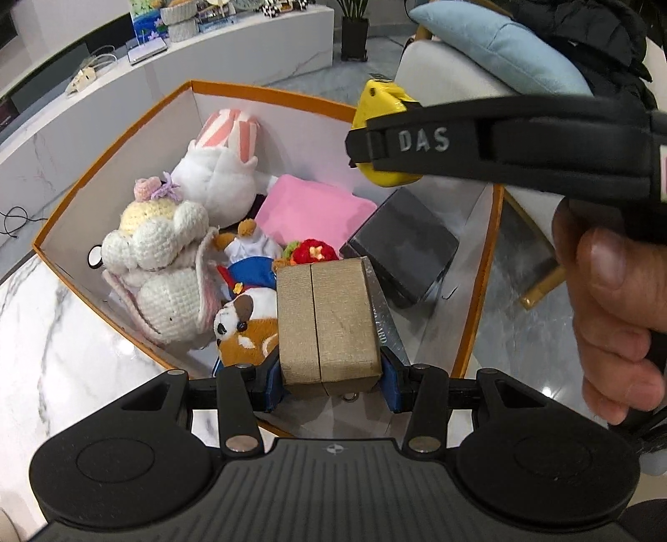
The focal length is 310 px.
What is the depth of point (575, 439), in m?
0.05
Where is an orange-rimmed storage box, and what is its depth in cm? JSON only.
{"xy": [304, 130], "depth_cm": 25.0}
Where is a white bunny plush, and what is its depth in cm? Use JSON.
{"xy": [214, 176], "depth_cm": 22.8}
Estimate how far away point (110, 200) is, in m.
0.21
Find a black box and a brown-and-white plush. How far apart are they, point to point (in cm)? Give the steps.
Black box: at (408, 247), depth ≈ 23.5 cm
Brown-and-white plush: at (246, 324), depth ≈ 17.6 cm
Difference in the image plane ≈ 12.0 cm
Depth difference = 23.5 − 17.6 = 5.9 cm
Total distance = √(difference in the image plane² + depth difference²) = √(12.0² + 5.9²) = 13.4 cm
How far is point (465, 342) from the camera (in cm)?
15.2
